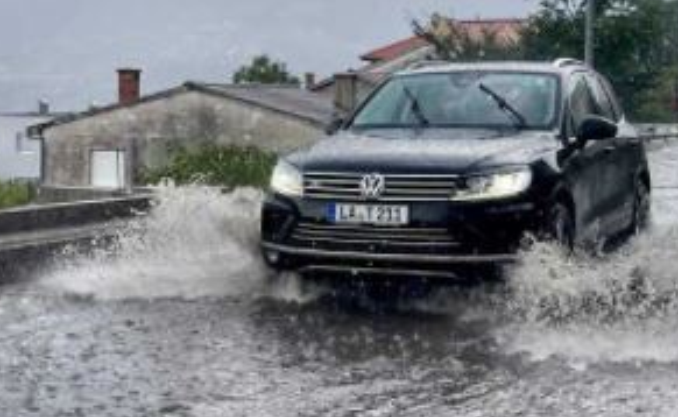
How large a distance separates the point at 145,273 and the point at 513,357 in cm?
380

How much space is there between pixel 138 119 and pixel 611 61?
22.1m

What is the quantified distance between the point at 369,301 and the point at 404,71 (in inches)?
90.3

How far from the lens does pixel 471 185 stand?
27.3ft

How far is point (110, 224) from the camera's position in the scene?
12.9 meters

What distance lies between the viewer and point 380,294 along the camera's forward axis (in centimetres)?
932

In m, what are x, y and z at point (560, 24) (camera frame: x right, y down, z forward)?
(6.22, -5.18, 37.55)

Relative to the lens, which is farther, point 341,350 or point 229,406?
point 341,350

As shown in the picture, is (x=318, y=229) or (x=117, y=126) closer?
(x=318, y=229)

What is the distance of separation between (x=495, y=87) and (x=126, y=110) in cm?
4444

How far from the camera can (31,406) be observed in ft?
19.5

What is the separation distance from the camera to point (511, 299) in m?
8.53

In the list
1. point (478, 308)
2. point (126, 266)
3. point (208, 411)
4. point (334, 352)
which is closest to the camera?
point (208, 411)

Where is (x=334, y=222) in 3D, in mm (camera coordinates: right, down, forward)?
(-31, 89, 8543)

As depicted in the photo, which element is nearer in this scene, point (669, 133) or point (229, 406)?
point (229, 406)

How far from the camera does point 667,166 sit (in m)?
31.0

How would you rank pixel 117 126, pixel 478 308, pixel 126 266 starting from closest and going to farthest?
pixel 478 308 → pixel 126 266 → pixel 117 126

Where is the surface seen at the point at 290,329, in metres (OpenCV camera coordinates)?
(-0.30, 0.74, 8.08)

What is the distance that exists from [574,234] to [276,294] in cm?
211

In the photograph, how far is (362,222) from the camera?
8463mm

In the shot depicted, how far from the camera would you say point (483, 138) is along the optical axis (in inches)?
361

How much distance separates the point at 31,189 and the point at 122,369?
50214 millimetres

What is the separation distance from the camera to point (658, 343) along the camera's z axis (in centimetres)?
762
